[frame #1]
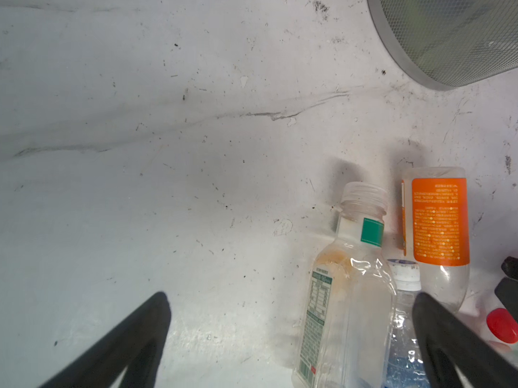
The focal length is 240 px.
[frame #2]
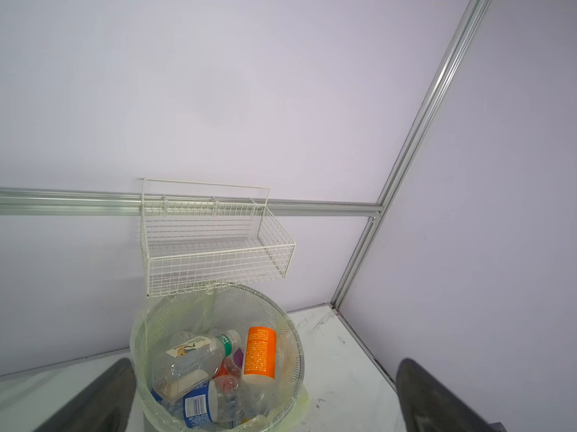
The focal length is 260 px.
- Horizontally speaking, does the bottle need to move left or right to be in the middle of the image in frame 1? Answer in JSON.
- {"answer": "left"}
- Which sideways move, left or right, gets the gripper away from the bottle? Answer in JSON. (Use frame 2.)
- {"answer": "right"}
